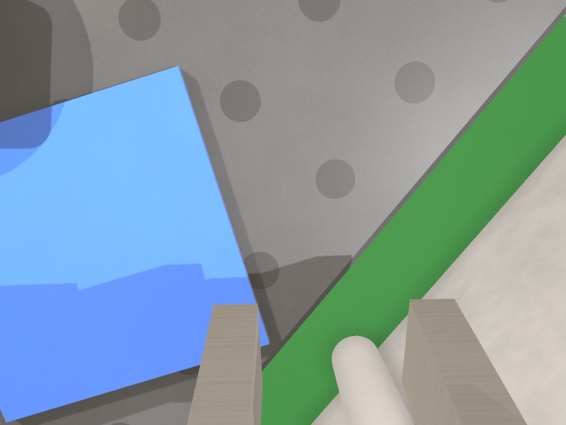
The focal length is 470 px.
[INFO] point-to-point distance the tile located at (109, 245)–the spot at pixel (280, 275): 5 centimeters
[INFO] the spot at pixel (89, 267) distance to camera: 13 centimeters
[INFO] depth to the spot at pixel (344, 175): 13 centimeters
